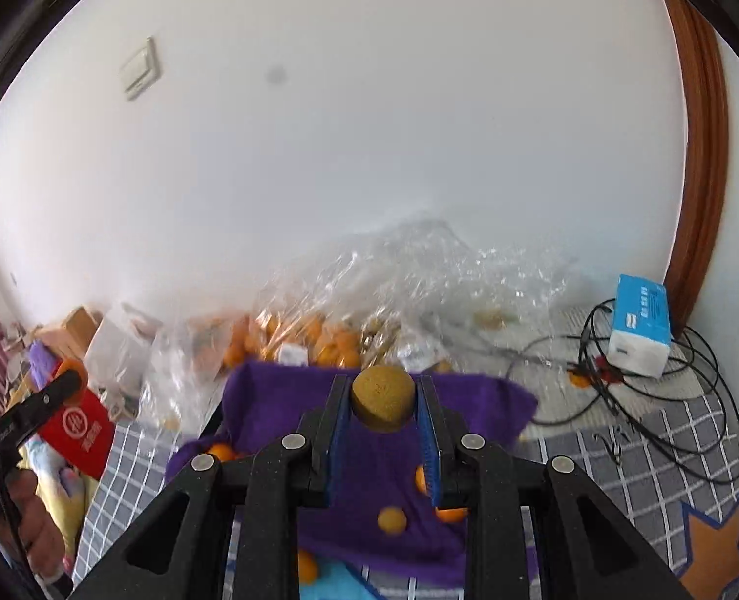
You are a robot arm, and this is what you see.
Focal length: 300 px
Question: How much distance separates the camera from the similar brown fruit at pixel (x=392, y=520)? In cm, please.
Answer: Roughly 20.8cm.

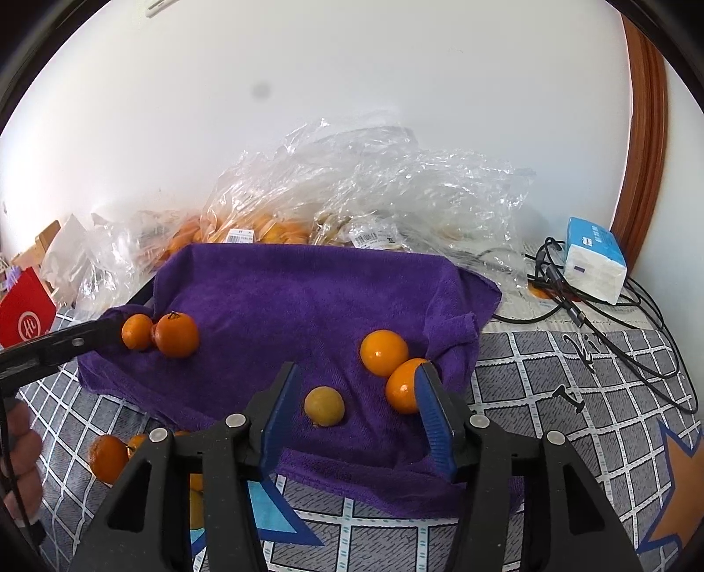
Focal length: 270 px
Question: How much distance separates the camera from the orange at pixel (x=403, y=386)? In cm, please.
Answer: Roughly 15.7cm.

